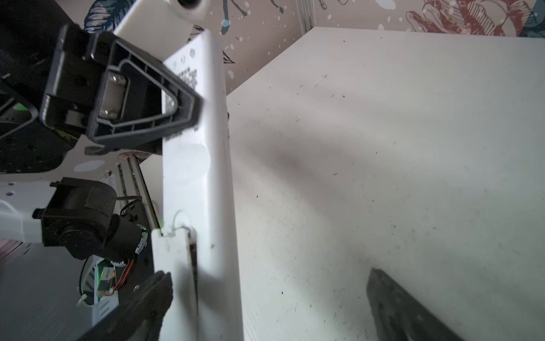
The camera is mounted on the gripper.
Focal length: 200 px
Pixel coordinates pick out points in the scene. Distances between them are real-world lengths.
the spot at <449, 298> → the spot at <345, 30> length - 65.4 centimeters
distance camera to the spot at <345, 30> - 60.6 centimeters
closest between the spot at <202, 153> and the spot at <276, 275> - the spot at <202, 153>
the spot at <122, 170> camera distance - 55.8 centimeters
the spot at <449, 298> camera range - 20.8 centimeters
